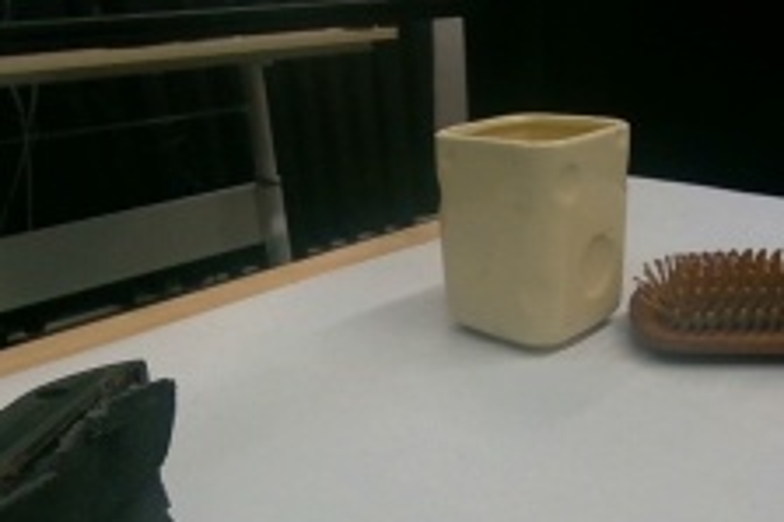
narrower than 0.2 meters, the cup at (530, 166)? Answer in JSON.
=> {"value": true}
